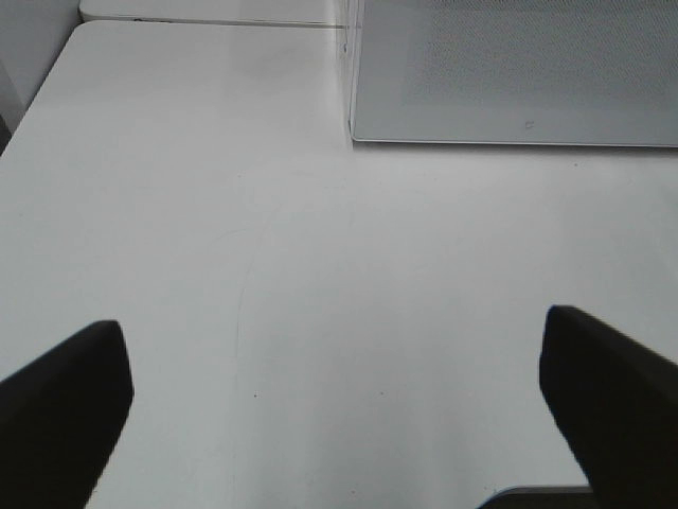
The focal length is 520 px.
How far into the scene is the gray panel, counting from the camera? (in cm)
47.9

